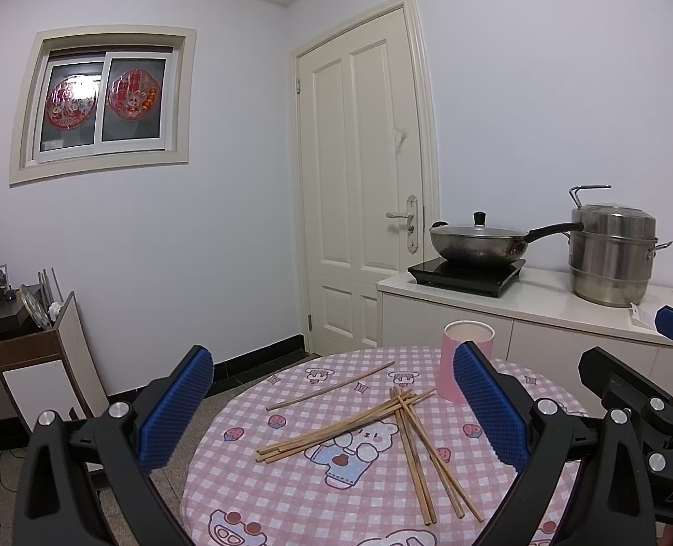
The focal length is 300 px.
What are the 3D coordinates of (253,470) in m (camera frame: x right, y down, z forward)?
(-0.099, 0.240, 0.294)

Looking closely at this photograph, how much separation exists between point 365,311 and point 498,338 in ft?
3.332

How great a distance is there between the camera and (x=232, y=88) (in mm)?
1448

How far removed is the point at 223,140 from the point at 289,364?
1436 millimetres

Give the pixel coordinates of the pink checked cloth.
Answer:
(308, 519)

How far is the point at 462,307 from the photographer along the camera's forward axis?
667 millimetres

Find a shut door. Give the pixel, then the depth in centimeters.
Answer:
(361, 196), 147.1 centimeters

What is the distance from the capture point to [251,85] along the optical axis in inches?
59.94

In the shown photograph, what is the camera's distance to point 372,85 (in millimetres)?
1264

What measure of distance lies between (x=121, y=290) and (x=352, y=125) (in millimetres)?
1464

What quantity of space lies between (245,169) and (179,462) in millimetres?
1570

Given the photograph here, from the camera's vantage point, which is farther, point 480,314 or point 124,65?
point 124,65

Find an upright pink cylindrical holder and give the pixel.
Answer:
(447, 372)

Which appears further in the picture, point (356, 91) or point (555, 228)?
point (356, 91)

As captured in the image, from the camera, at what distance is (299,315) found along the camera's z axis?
2.024 m

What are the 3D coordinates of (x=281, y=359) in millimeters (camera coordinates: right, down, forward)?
(-367, 583, 1934)

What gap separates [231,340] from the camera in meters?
1.704

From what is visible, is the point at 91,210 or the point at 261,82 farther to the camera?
the point at 261,82

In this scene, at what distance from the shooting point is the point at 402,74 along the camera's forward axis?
1129 millimetres

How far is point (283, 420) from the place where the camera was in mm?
393
